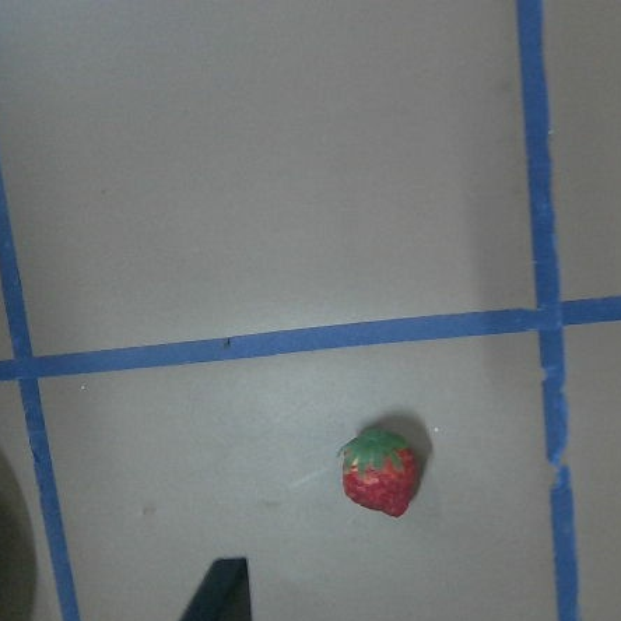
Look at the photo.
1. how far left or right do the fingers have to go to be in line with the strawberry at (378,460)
Something like 0.8 inches to the left.
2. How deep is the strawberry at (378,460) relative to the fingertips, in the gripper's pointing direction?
4.0 inches forward.
